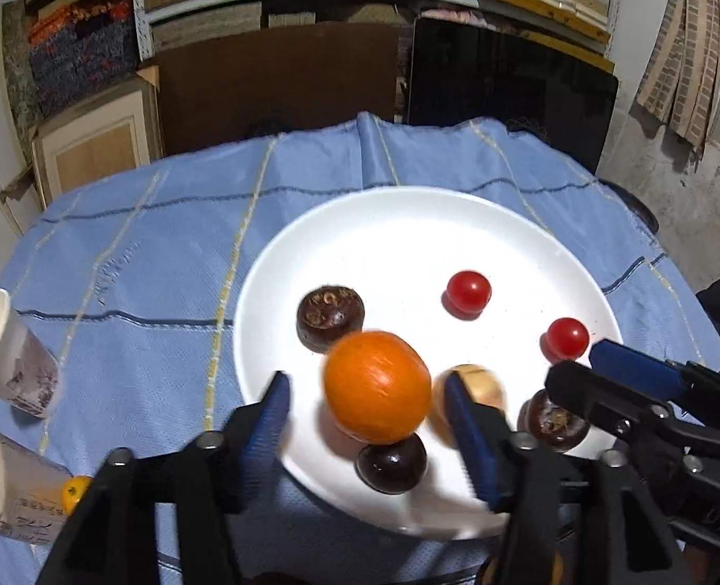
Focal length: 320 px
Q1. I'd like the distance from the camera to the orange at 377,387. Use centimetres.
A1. Its depth is about 10.7 cm.

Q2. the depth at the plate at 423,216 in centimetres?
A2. It's roughly 26.0 cm from the lens.

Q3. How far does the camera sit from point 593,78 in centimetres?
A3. Estimated at 84.6 cm.

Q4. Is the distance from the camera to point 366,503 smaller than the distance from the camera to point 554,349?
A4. yep

